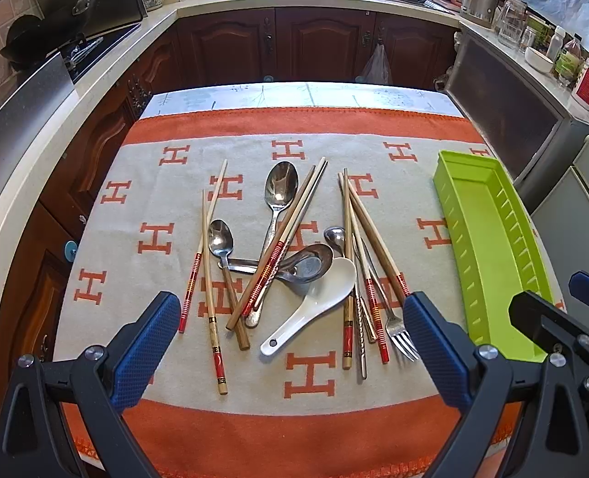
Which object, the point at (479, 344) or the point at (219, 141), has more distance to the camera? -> The point at (219, 141).
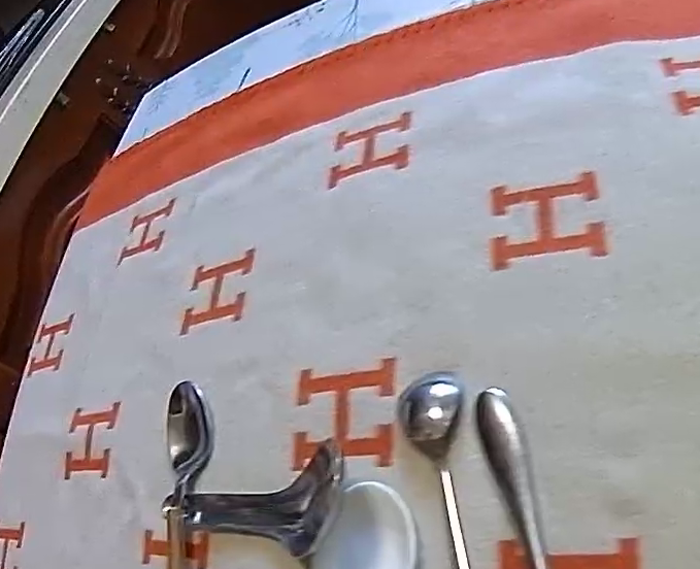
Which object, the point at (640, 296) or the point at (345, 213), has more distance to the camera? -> The point at (345, 213).
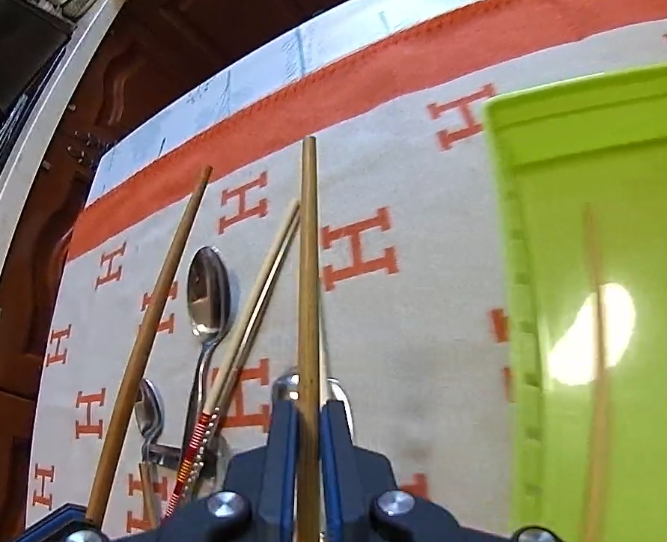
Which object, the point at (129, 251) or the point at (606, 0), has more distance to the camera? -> The point at (129, 251).
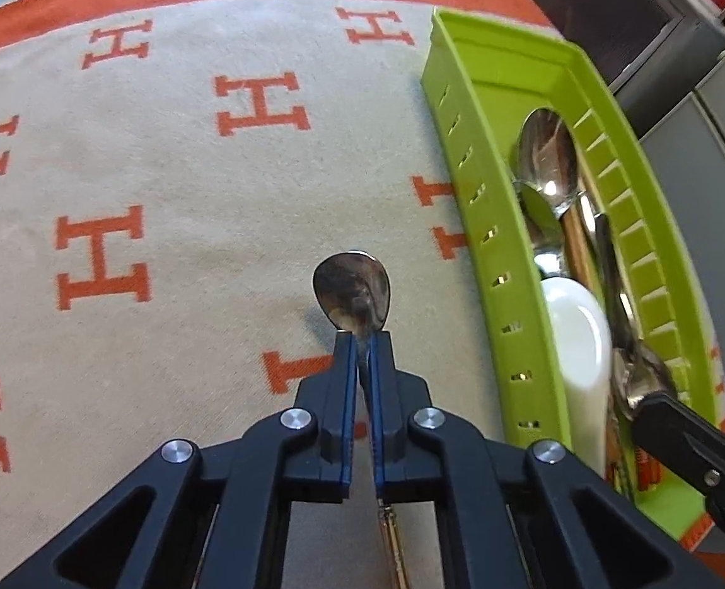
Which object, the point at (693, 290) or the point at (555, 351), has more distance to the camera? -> The point at (693, 290).
